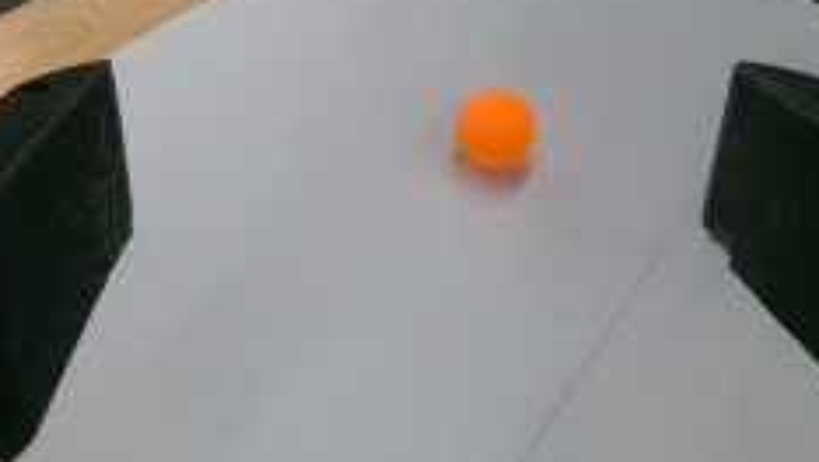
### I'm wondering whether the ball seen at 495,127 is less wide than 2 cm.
No

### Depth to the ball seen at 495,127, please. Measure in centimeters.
It's roughly 36.7 cm from the lens.

